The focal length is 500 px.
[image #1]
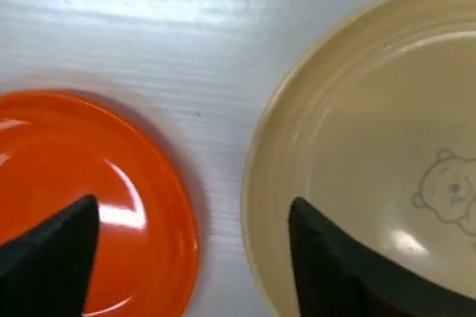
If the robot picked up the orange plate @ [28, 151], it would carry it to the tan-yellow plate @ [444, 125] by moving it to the right in the frame.
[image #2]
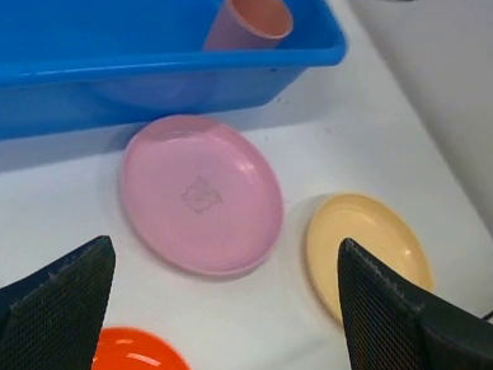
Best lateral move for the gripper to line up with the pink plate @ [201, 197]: left.
